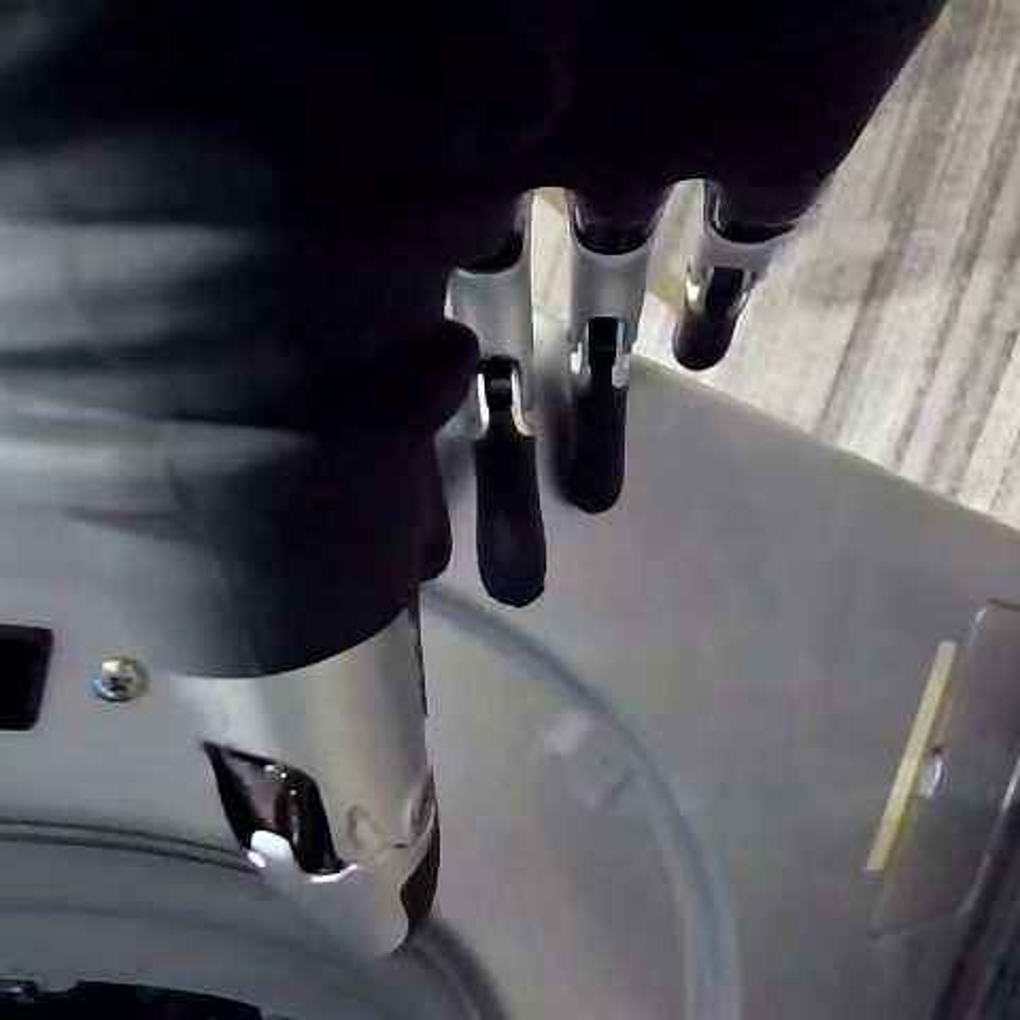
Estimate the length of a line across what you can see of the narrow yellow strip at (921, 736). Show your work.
True size ≈ 12.9 cm
Opposite edges: (876, 872), (952, 643)
Size in the image = √((952 - 876)² + (872 - 643)²) = 241 px
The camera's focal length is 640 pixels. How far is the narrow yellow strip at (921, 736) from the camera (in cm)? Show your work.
Depth = focal length × true size / size in the image = 640 × 12.9 / 241 = 34.3 cm
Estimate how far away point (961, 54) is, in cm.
63.1
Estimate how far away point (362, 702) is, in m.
0.069
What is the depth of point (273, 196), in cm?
4.5
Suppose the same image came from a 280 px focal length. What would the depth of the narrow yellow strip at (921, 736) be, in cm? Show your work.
Depth = focal length × true size / size in the image = 280 × 12.9 / 241 = 15.0 cm
